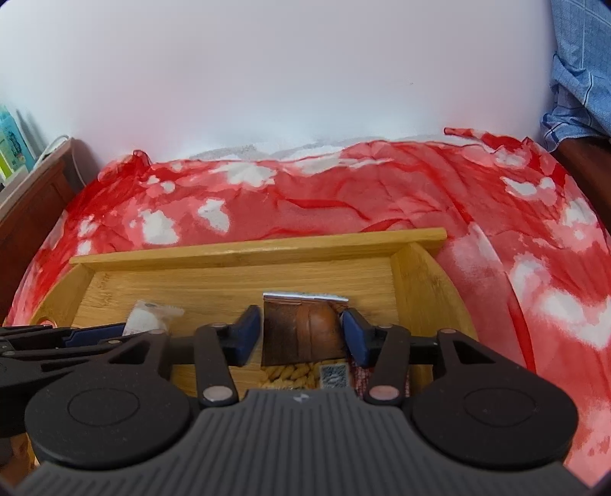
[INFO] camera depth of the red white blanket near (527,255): 0.187 meters.
